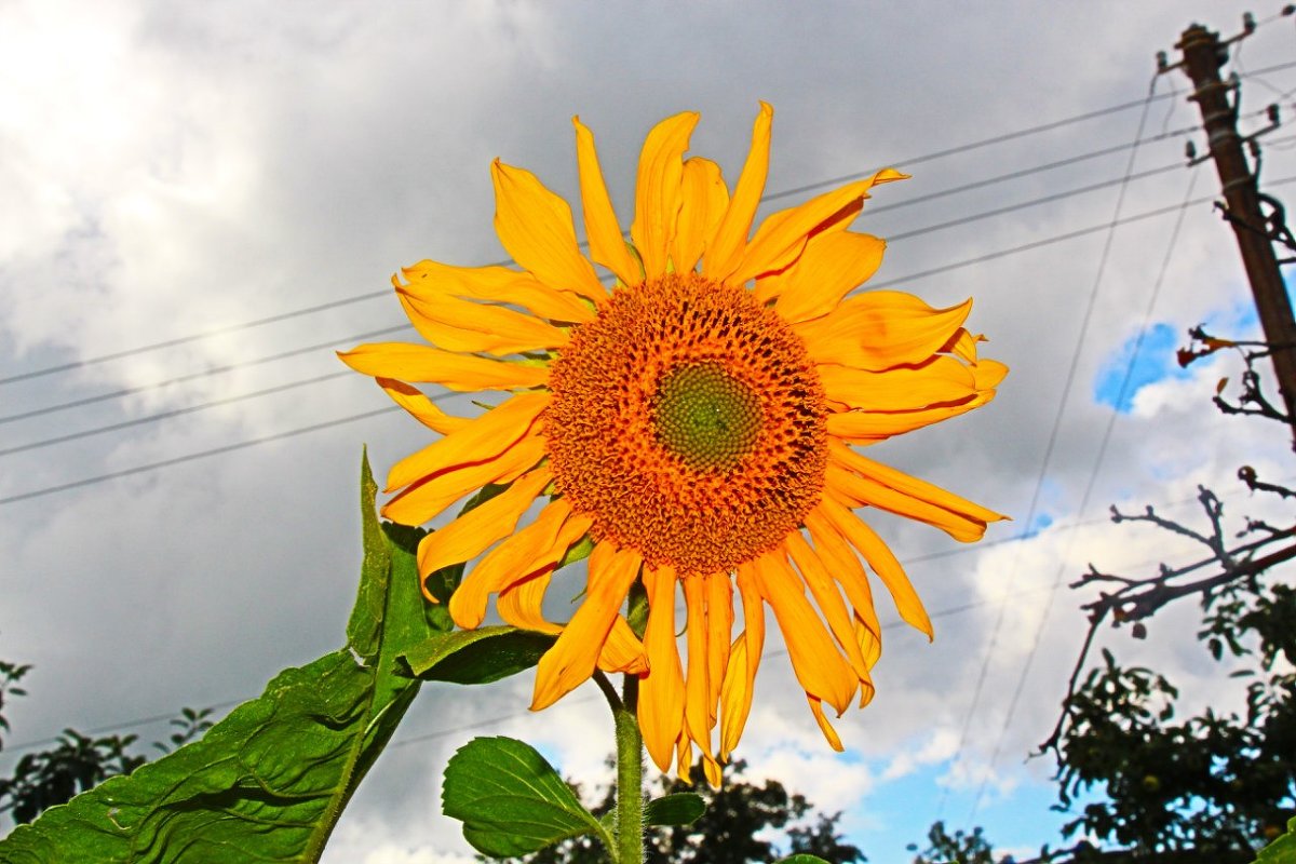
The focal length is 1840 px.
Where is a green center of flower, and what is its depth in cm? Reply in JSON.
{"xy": [706, 416], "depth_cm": 71.8}
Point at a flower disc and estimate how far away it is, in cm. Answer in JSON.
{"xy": [687, 423], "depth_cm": 71.0}
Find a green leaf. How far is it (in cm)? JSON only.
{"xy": [477, 655], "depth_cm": 59.3}
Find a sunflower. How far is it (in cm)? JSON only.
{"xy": [682, 429], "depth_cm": 70.9}
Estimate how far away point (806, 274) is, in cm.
69.2
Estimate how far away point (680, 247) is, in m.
0.690
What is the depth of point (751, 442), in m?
0.718
